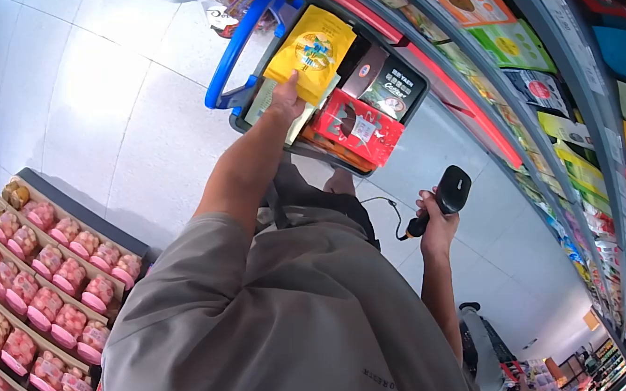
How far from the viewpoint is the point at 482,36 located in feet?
1.509

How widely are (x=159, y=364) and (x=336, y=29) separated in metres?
0.692

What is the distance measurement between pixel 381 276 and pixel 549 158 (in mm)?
730

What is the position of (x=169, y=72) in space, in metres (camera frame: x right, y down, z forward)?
(-0.664, -0.571, 1.125)

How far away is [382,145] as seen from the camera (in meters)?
0.791

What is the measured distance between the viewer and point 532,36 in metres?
0.322

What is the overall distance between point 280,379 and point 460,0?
1.927 ft

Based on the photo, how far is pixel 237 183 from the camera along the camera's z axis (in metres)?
0.381

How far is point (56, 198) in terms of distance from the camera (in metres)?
1.258

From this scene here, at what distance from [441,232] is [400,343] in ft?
0.890

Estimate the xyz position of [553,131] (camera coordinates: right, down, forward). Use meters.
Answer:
(0.635, -0.173, 0.547)

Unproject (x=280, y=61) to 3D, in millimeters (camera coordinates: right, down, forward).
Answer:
(-73, -305, 603)

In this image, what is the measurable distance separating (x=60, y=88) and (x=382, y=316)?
1.719m

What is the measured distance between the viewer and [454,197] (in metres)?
0.485

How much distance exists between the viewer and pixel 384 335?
0.900 ft

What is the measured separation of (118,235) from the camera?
1451mm

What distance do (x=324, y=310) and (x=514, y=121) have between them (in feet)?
3.157

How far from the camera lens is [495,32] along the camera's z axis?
1.316 ft
